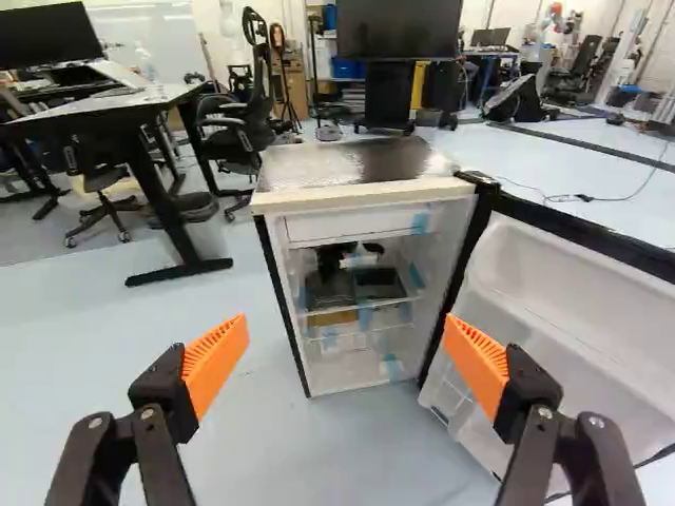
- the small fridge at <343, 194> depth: 46 cm.
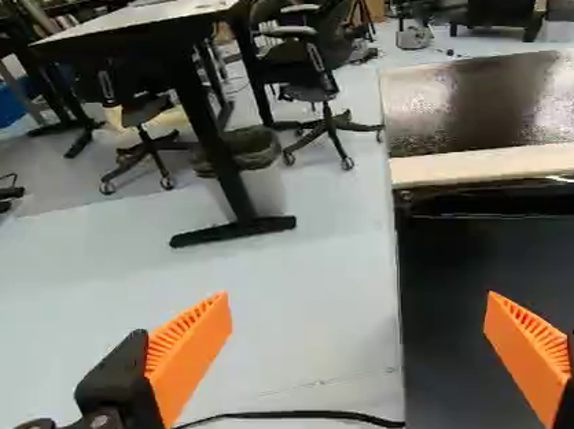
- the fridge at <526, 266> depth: 31 cm.
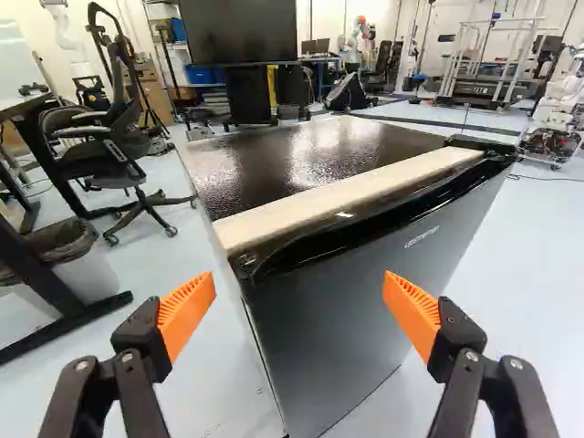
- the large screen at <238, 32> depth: 274 cm.
